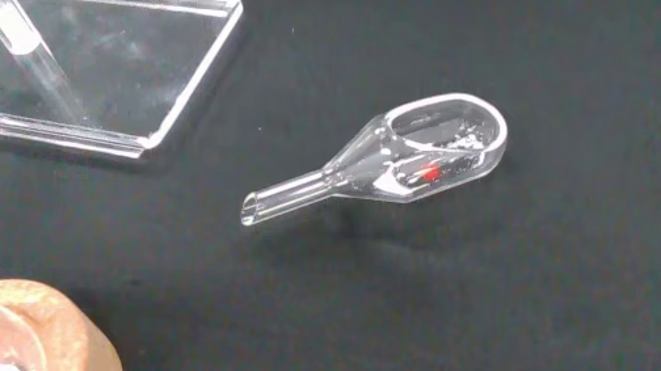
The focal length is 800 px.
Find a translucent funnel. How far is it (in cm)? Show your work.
Location: (434, 144)
Opposite edges: (243, 208), (504, 121)
Span in the image = √((504 − 243)² + (208 − 121)²) = 275 px
Real span ≈ 10.6 cm
Distance from the camera = focal length × real span / span in the image = 800 × 10.6 / 275 = 30.8 cm
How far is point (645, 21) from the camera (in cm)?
35.1
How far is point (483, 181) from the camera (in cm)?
31.1
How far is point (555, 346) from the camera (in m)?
0.264
